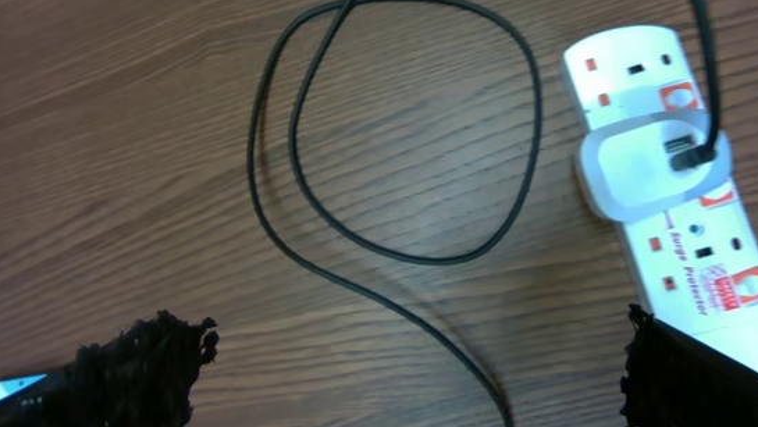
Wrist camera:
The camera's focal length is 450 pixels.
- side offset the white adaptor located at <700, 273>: 15.2 cm to the right
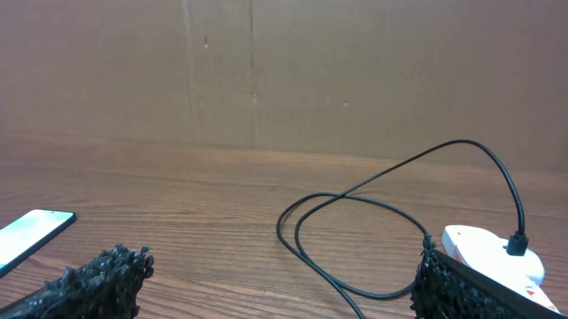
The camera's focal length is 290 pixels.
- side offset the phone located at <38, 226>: 33.4 cm to the left
